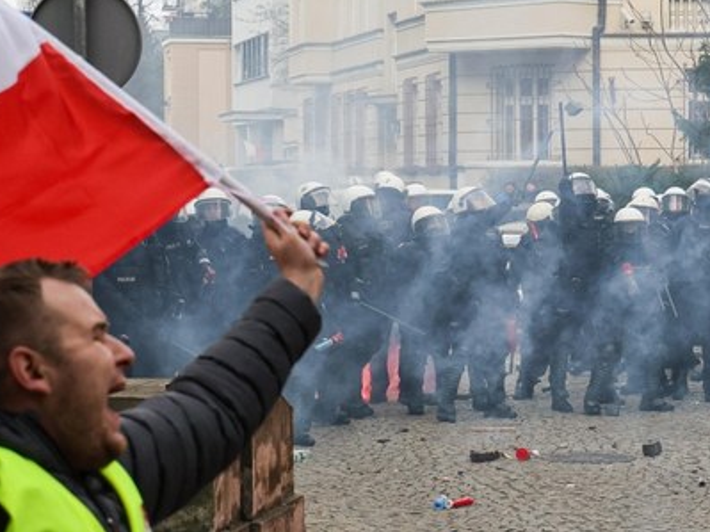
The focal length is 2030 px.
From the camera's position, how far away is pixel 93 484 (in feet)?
8.98

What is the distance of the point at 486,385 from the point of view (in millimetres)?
16967

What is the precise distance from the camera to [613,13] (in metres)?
41.7

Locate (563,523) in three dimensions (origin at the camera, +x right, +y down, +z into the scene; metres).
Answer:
(1.10, 1.37, 10.79)

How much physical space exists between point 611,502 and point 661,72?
29379 millimetres

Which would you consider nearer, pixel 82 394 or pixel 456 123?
pixel 82 394

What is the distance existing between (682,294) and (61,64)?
1534cm

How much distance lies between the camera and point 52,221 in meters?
3.43

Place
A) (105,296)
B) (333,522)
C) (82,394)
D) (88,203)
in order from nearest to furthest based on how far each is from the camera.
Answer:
1. (82,394)
2. (88,203)
3. (333,522)
4. (105,296)

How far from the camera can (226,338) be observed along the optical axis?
3292mm

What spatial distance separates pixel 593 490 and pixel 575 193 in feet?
22.2

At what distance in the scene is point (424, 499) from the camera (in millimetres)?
11822

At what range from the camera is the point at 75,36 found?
875 cm

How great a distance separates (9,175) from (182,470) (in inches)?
25.5

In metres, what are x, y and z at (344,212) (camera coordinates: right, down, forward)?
(-0.09, -0.47, 17.83)

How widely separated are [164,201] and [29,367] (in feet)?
3.12

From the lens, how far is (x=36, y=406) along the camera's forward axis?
2.69 metres

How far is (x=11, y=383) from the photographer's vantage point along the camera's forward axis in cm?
268

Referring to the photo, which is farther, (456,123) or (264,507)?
(456,123)

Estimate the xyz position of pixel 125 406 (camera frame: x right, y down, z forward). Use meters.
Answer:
(-0.90, 0.55, 7.97)

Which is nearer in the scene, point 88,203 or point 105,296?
point 88,203

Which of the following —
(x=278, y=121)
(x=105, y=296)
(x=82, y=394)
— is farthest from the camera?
(x=278, y=121)

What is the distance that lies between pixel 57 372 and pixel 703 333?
1596 cm
